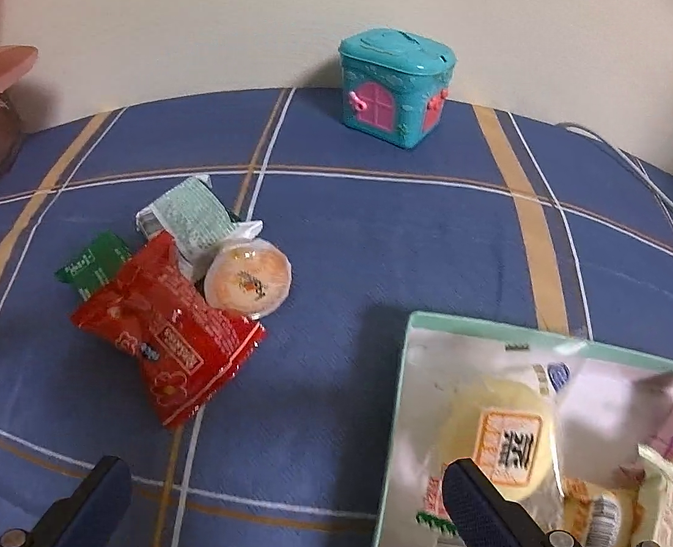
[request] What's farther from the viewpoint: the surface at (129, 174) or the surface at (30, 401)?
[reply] the surface at (129, 174)
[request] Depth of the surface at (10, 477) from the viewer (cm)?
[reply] 13.7 centimetres
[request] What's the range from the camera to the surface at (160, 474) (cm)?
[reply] 15.2 centimetres
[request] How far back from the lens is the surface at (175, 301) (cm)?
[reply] 16.1 centimetres
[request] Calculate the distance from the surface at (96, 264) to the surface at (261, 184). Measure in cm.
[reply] 12.9 centimetres
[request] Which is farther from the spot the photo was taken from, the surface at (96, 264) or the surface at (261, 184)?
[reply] the surface at (261, 184)
